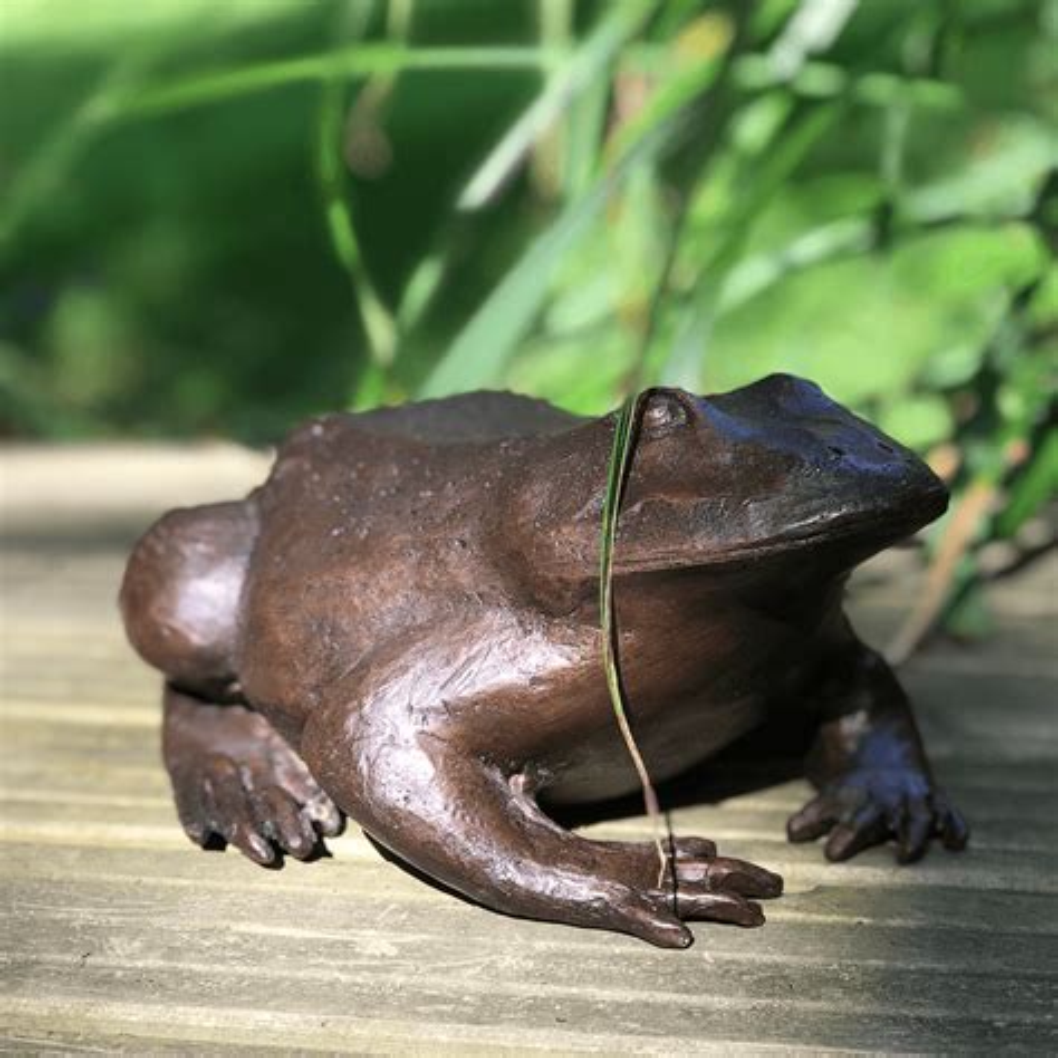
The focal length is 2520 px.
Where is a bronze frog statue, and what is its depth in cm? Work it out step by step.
Position in the image: (496, 643)
Opposite edges: (148, 657), (851, 630)
Size in pixels = sqrt((851 - 148)^2 + (657 - 630)^2) = 704 px
True size: about 14.7 cm
Distance from the camera = focal length * true size / size in pixels = 2520 * 14.7 / 704 = 52.6 cm
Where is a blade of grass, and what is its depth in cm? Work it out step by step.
Position in the image: (608, 606)
Opposite edges: (621, 405), (661, 878)
Size in pixels = sqrt((661 - 621)^2 + (878 - 405)^2) = 475 px
True size: about 9.4 cm
Distance from the camera = focal length * true size / size in pixels = 2520 * 9.4 / 475 = 49.9 cm
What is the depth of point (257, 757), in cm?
59.0
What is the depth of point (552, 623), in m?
0.521
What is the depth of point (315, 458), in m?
0.591
